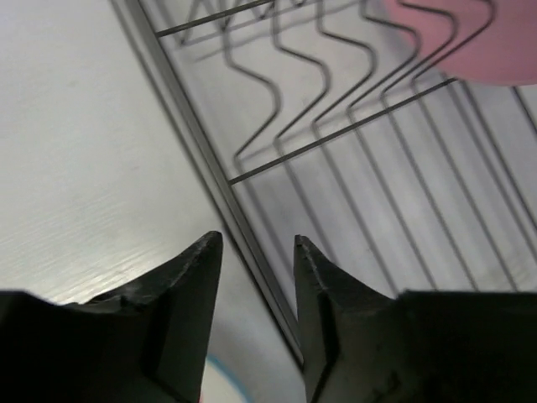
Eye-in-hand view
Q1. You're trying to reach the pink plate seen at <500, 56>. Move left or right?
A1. right

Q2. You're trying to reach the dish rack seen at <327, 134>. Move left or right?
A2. right

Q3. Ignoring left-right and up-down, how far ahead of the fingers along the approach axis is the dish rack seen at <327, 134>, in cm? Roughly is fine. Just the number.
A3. 12

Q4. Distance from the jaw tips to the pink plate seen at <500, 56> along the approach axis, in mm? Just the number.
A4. 130

